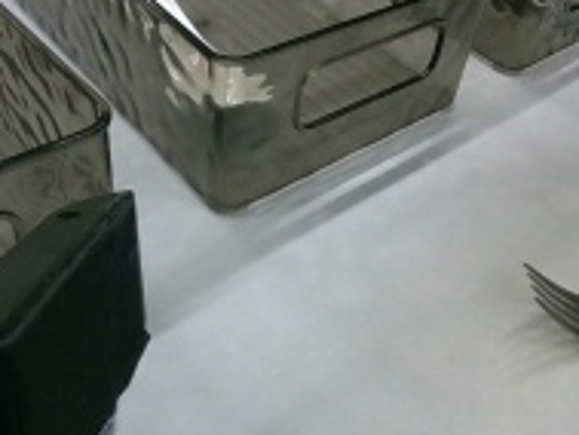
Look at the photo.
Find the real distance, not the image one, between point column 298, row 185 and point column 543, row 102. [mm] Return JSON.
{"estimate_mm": 155}
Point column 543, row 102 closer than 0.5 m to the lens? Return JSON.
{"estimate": true}
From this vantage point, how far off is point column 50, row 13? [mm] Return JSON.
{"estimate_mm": 336}
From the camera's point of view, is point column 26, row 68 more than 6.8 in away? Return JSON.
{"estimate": true}
